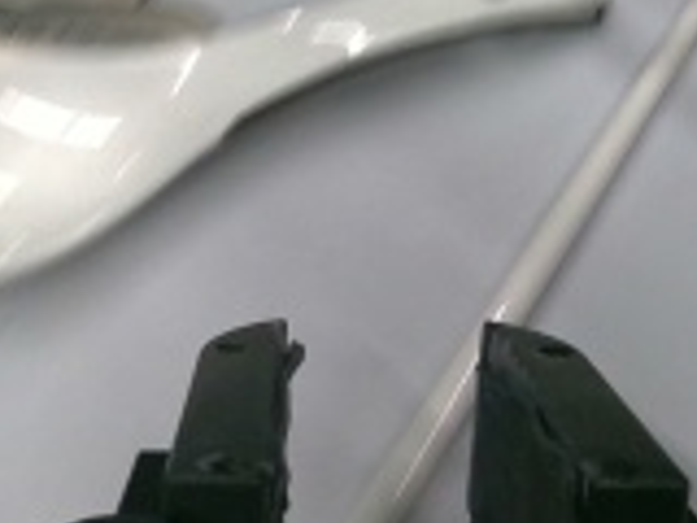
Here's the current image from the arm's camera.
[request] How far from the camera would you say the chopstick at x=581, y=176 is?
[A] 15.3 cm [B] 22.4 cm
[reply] A
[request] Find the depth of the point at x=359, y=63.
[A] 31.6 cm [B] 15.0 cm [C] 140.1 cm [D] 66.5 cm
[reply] B
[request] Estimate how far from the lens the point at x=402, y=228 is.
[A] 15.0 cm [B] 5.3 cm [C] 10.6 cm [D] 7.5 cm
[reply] A
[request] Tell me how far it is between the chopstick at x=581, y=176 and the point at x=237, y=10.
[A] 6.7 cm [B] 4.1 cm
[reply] A
